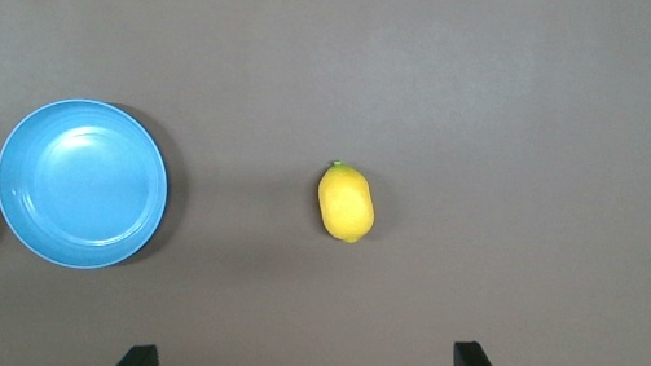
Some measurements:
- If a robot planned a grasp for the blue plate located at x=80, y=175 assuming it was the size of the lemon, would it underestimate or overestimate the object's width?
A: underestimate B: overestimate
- A
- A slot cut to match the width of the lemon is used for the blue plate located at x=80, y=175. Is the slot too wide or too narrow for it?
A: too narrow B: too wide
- A
